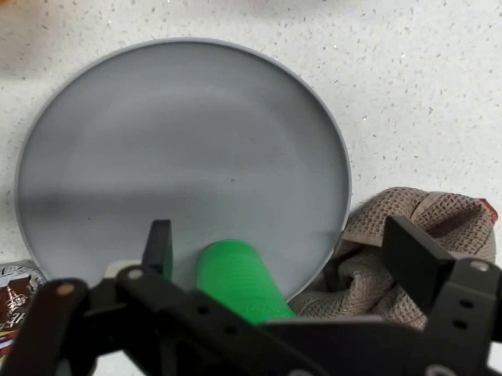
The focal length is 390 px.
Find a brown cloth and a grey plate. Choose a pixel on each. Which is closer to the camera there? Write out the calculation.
Brown cloth: at (454, 217), depth ≈ 33.4 cm
Grey plate: at (186, 135), depth ≈ 30.0 cm
Comparison: 30.0 < 33.4
Closer: grey plate
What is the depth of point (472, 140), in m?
0.32
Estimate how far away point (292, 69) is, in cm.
28.8
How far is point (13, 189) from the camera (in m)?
0.31
